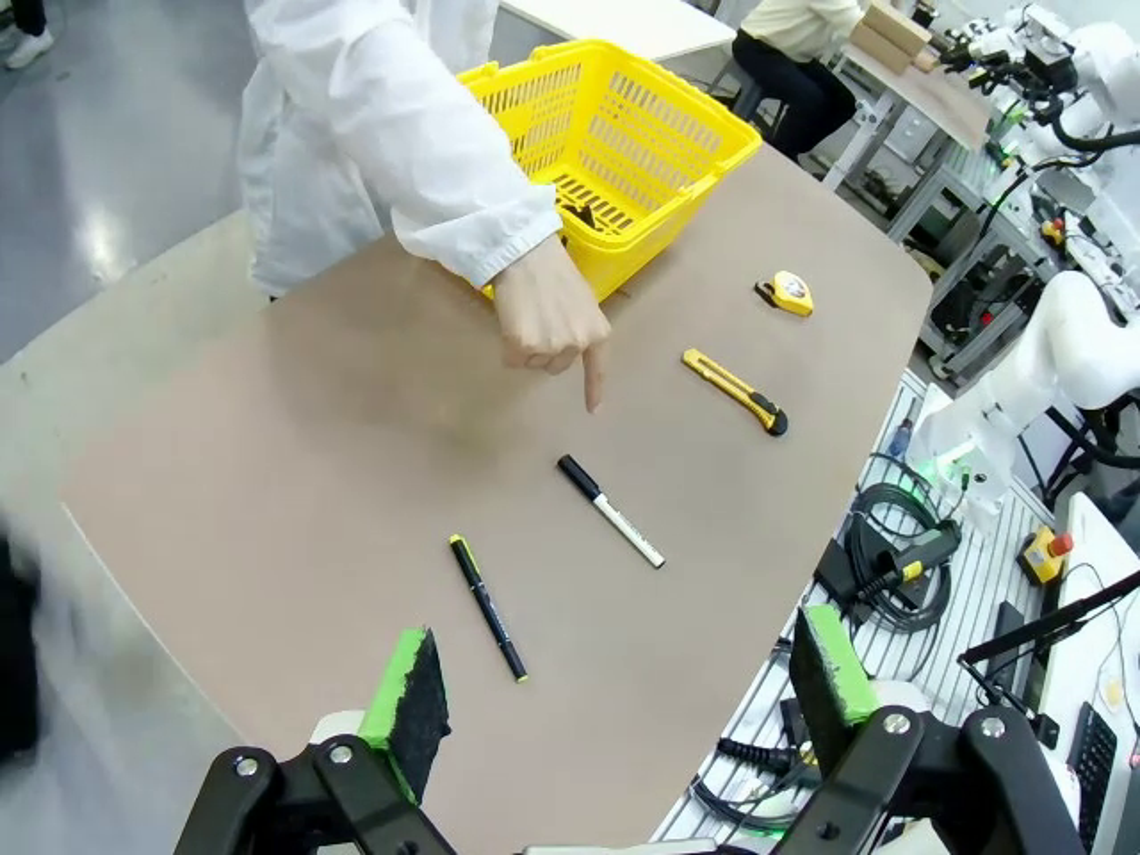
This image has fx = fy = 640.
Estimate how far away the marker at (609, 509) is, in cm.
60.1
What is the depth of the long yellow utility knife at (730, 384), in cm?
73.6
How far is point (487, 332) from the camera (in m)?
0.66
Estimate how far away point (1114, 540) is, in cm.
99.8
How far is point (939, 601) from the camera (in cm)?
85.3
